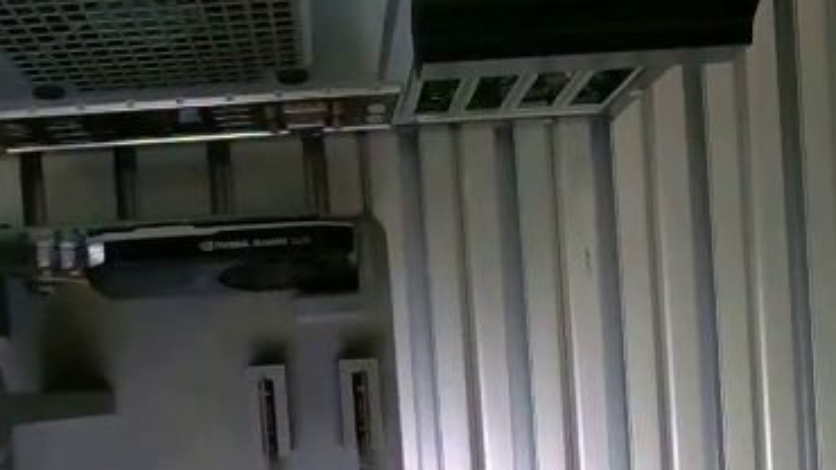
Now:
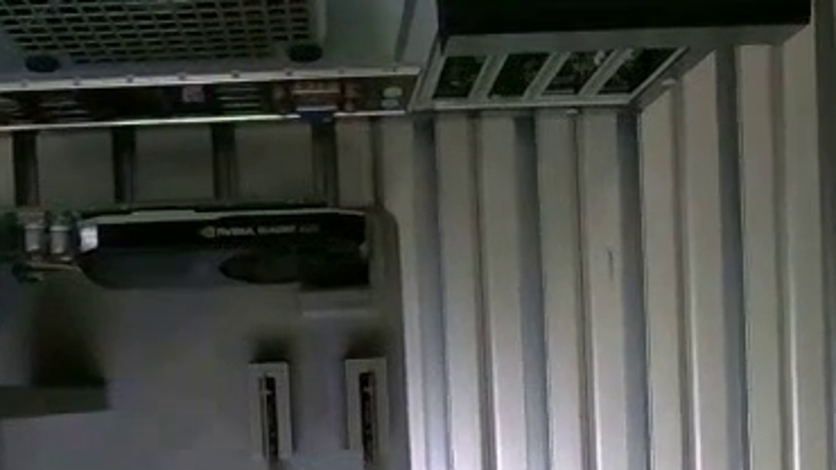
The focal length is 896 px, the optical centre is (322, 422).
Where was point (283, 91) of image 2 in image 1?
[274, 111]
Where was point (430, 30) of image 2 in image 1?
[407, 55]
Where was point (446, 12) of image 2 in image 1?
[420, 41]
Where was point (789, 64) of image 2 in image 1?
[752, 70]
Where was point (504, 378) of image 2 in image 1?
[490, 374]
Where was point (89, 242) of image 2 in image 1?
[96, 258]
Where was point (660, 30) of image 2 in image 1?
[616, 54]
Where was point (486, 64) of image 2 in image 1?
[462, 83]
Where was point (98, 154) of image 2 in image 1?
[101, 171]
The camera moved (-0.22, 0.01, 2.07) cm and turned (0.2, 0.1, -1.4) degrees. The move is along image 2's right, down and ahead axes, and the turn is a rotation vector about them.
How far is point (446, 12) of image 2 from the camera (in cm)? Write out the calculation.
Match in image 1: (420, 41)
Lens distortion: small
Corrected for the turn = (420, 41) rotated by (-0.2, -0.1, 1.4) degrees = (427, 47)
Parallax in y = 47 − 12 = 35 px
Pixels from centre = 47 − 422 = -375 px
Depth = (focal length × move down − pixels from centre × move ahead) / parallax = (896 × 0.01 − (-375) × 2.07) / 35 = (8.96 − (-776.25)) / 35 = 785.21 / 35 = 22.4 cm
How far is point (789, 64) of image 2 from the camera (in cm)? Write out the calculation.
Match in image 1: (752, 70)
Lens distortion: small
Corrected for the turn = (752, 70) rotated by (-0.2, -0.1, 1.4) degrees = (758, 84)
Parallax in x = 758 − 789 = -31 px
Pixels from centre = 758 − 322 = 436 px
Depth = (focal length × move right − pixels from centre × move ahead) / parallax = (896 × (-0.22) − 436 × 2.07) / (-31) = (-197.12 − 902.52) / (-31) = -1099.64 / (-31) = 35.5 cm
